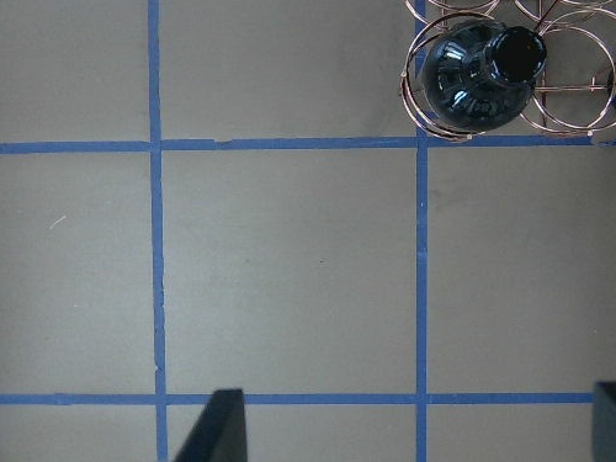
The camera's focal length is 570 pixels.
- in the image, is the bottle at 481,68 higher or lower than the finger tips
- Higher
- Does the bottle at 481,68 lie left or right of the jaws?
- Right
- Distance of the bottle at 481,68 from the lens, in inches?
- 11.5 in
